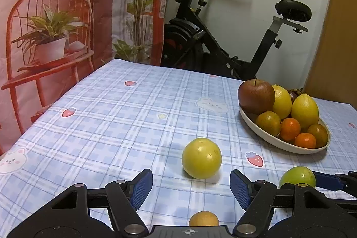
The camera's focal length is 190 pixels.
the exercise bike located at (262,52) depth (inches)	36.8
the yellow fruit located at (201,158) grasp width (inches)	1.8
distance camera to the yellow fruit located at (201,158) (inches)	7.8
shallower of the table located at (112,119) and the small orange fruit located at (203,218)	small orange fruit
